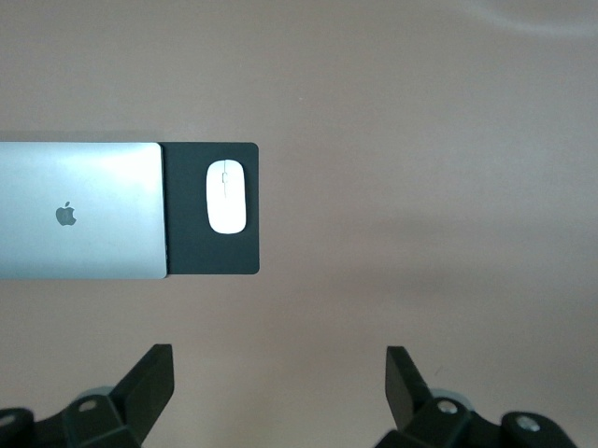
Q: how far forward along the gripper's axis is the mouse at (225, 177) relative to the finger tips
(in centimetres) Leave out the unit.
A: 40.0
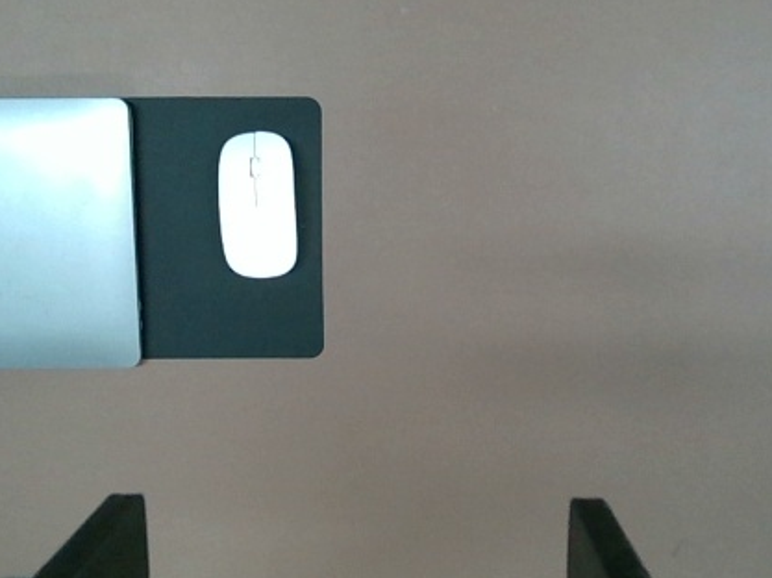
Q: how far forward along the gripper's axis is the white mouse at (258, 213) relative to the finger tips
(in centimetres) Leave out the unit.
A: 40.3
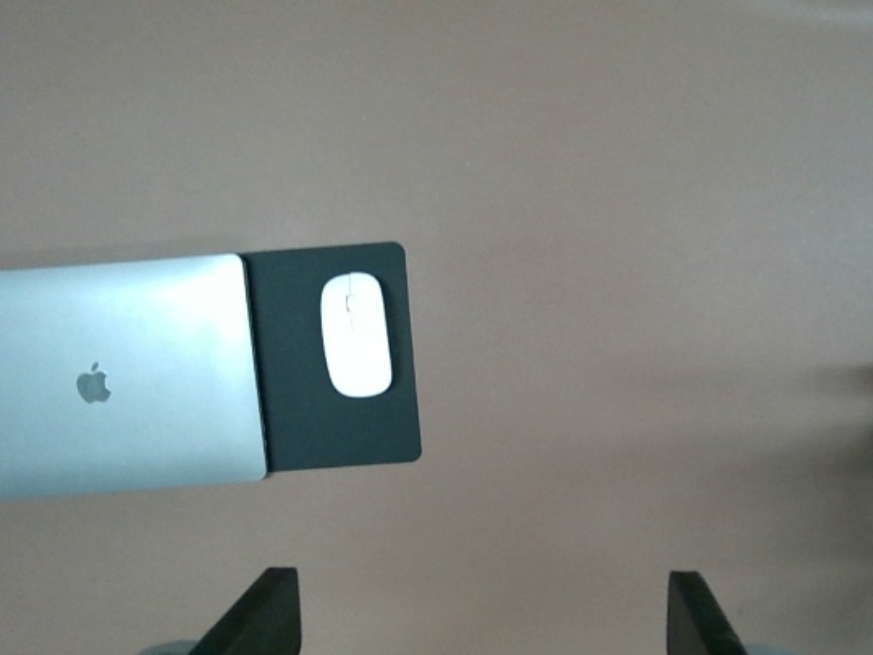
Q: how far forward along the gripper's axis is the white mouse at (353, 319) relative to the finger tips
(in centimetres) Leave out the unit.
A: 41.8
